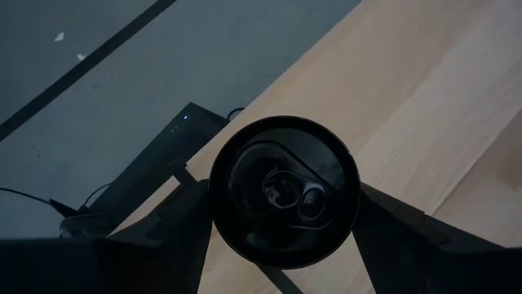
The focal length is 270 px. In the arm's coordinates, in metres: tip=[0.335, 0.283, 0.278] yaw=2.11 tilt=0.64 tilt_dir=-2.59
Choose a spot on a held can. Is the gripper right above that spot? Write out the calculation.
Held can: pixel (285, 192)
Where the gripper would land: (287, 195)
Gap right in the image ≈ -0.001 m
Gap up in the image ≈ 0.000 m
Image right, in the arm's axes = (cos(yaw), sin(yaw)) = (cos(2.11), sin(2.11)) = (-0.513, 0.858)
Image up, in the arm's axes = (-sin(yaw), cos(yaw)) = (-0.858, -0.513)
Move = gap right · image right + gap up · image up = -0.001 · (-0.513, 0.858) + 0.000 · (-0.858, -0.513) = (0.001, -0.001) m
Goal = tip + move = (0.335, 0.283) + (0.001, -0.001) = (0.336, 0.282) m
Distance to move = √(0.001² + (-0.001)²) = 0.001 m
Lined up (within 0.02 m)? 0.001 < 0.02, so yes
